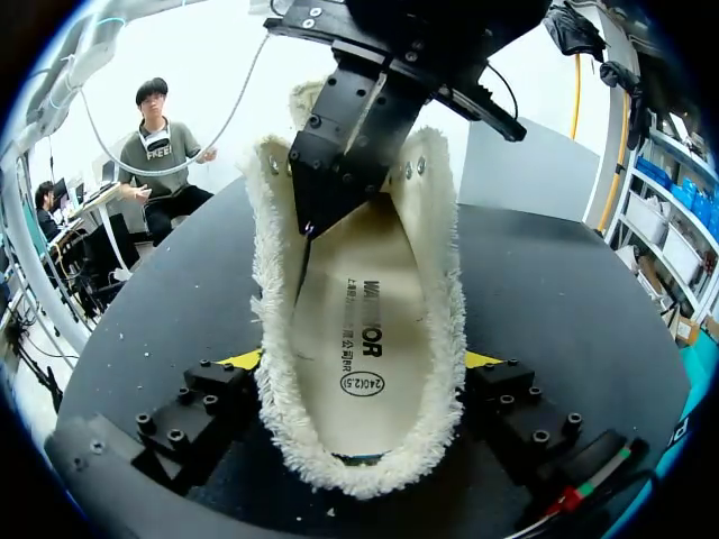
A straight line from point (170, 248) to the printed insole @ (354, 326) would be 23.8cm long.
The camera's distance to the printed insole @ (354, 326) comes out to 10.6cm.
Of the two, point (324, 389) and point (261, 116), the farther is point (261, 116).
